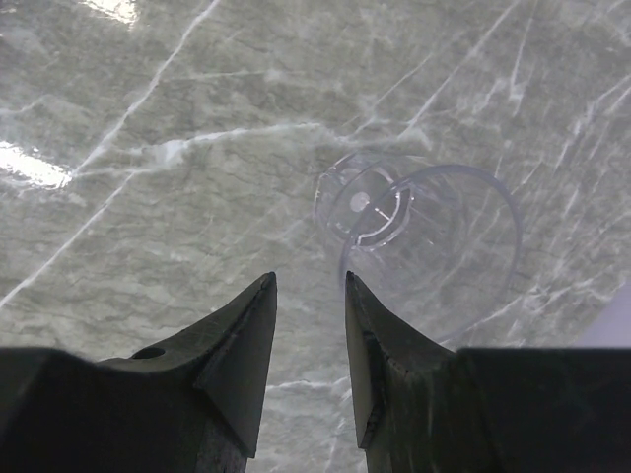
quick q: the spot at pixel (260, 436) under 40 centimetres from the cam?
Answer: Yes
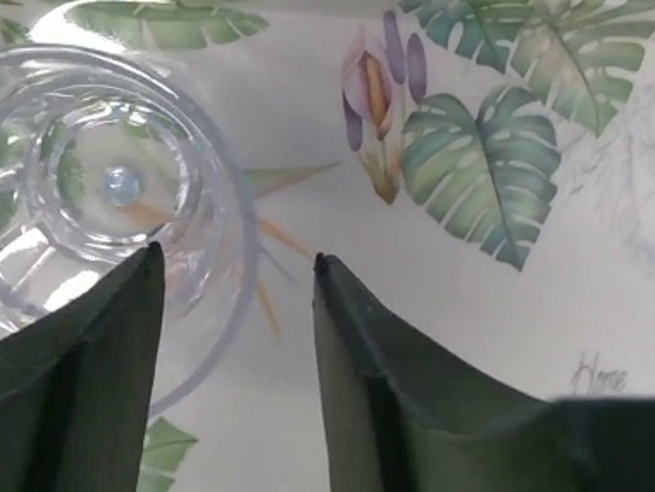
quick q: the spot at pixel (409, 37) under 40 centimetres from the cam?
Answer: Yes
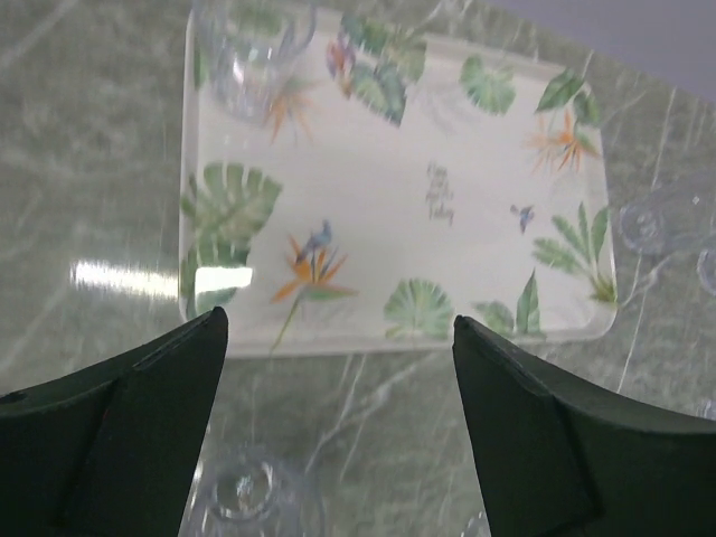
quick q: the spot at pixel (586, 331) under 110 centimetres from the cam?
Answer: Yes
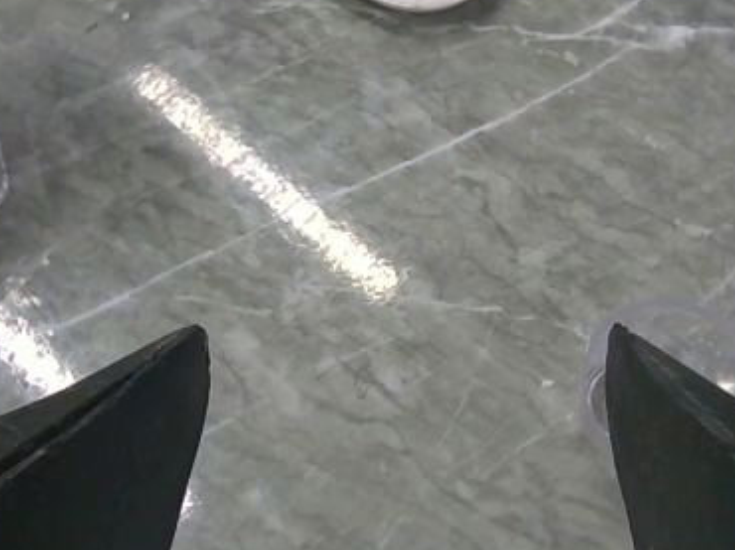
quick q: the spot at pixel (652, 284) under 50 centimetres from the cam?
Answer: Yes
